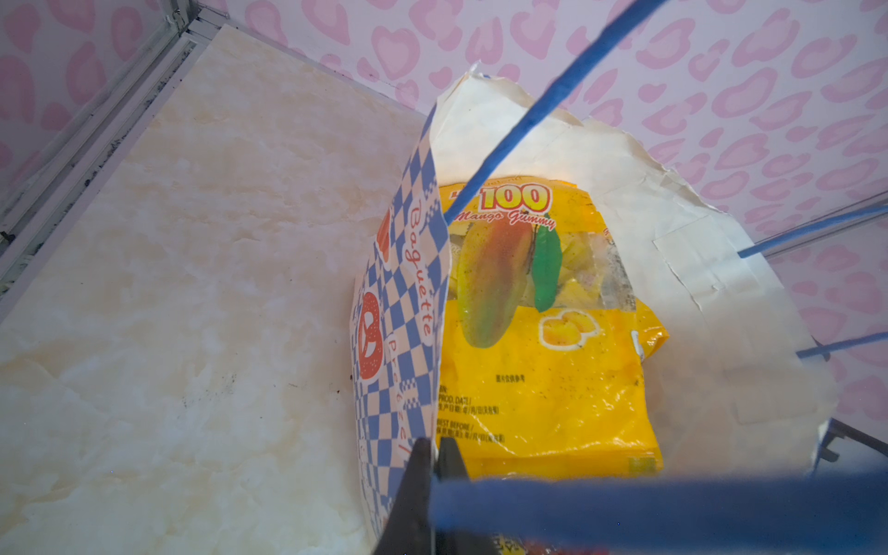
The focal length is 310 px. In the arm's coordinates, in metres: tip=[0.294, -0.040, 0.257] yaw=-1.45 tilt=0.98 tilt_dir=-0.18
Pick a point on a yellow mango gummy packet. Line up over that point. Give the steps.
Yellow mango gummy packet: at (544, 346)
Spot straight below the gripper: (431, 456)
Error right in the picture ≈ 0.078 m
Error up in the picture ≈ 0.046 m
Picture right, in the arm's axes = (cos(yaw), sin(yaw)) = (cos(-1.45), sin(-1.45)) = (0.121, -0.993)
Picture up, in the arm's axes = (-sin(yaw), cos(yaw)) = (0.993, 0.121)
Move = error right × picture right + error up × picture up = 0.078 × (0.121, -0.993) + 0.046 × (0.993, 0.121) = (0.055, -0.072) m
Target = tip + move = (0.294, -0.040) + (0.055, -0.072) = (0.349, -0.112) m
Length of the move = √(0.055² + (-0.072)²) = 0.091 m
Lined up before moving (within 0.02 m)? 0.091 ≥ 0.02, so no
